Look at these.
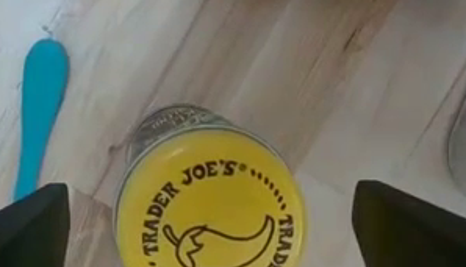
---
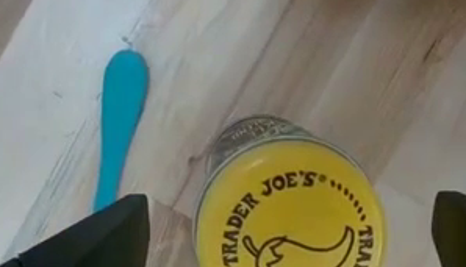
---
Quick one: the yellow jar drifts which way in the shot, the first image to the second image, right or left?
right

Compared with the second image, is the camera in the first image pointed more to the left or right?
right

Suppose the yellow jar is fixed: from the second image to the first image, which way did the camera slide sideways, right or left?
right

